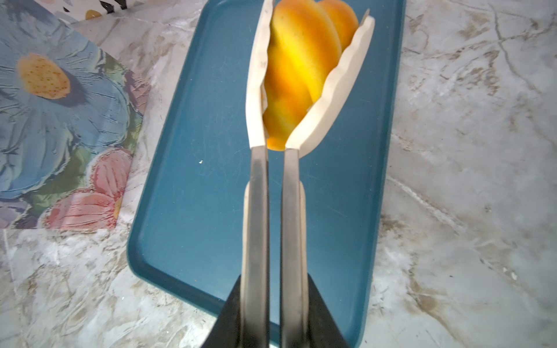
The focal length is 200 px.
(1) Depth estimate for the blue tray at 193,181, please. (Unit: inches)
Solution: 9.4
(2) Distance to the spot at 209,168 exceeds distance to the striped golden roll at 298,60 by how much? (Unit: inches)
Solution: 5.3
(3) Depth estimate for the spot at 48,69, please. (Unit: inches)
Solution: 7.4
